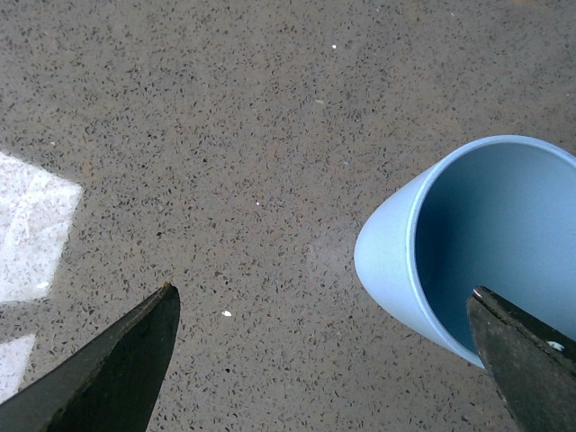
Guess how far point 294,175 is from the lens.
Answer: Approximately 21.8 centimetres.
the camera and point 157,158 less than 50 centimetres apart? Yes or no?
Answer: Yes.
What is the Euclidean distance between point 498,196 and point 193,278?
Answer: Approximately 15.7 centimetres.
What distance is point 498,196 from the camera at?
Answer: Approximately 15.0 centimetres.
